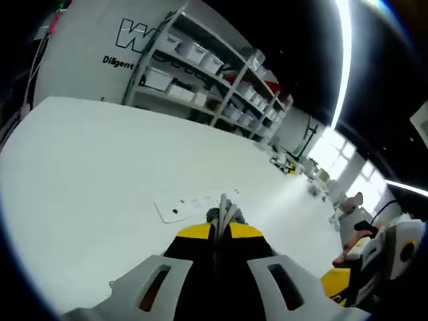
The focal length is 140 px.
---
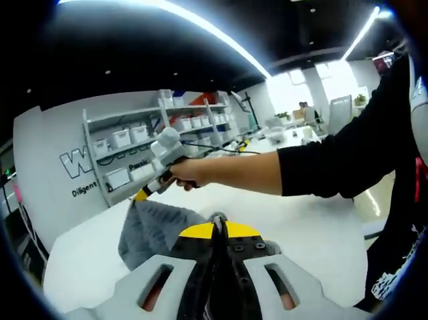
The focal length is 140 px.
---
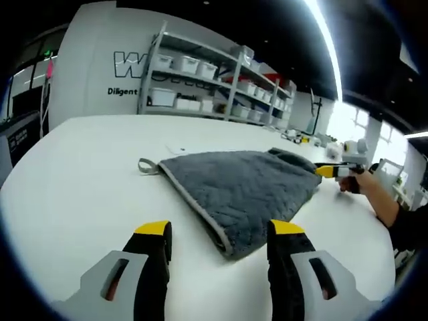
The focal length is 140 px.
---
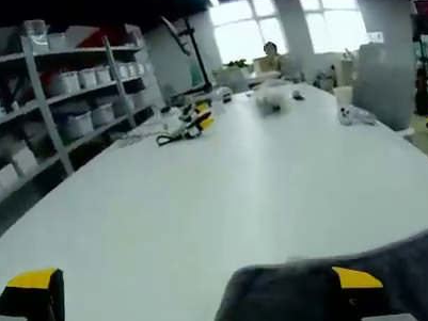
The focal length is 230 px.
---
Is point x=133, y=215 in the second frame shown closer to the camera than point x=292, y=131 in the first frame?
yes
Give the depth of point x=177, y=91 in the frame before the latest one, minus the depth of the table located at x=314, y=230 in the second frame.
2.20m
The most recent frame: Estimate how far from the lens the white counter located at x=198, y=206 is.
about 0.42m
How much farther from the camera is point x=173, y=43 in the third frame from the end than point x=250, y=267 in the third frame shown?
1.69m
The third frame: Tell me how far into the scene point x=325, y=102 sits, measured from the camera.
about 4.25m
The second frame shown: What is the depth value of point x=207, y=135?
about 4.30m
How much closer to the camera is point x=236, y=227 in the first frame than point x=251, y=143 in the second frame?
1.39m
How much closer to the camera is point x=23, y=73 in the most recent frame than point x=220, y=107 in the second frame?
2.55m
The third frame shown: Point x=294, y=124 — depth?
about 5.25m
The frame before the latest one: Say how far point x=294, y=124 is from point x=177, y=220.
about 6.32m
